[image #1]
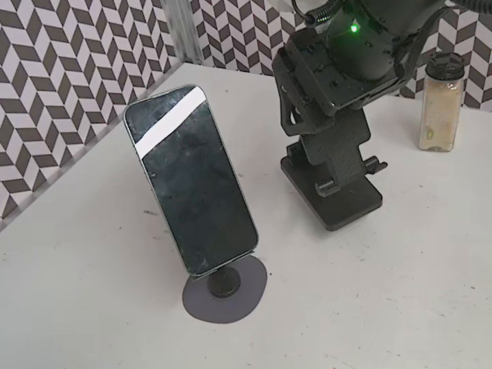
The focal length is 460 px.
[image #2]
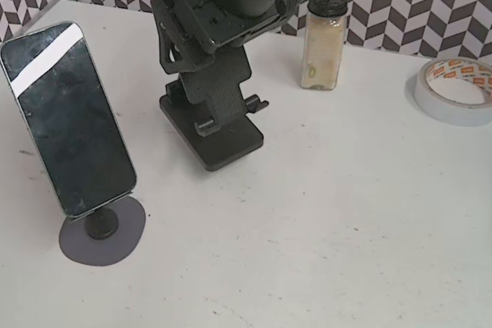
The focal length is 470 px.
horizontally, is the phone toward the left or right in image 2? Left.
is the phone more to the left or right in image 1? Left.
